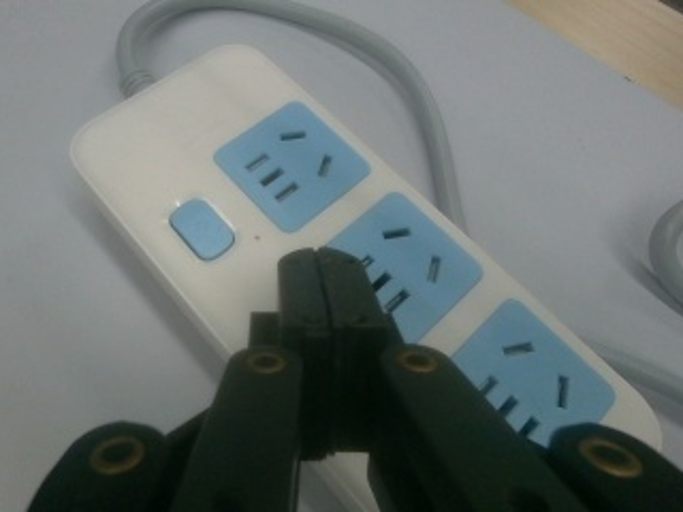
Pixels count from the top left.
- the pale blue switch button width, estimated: 1 centimetre
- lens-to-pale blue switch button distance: 13 centimetres
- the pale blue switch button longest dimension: 2 centimetres
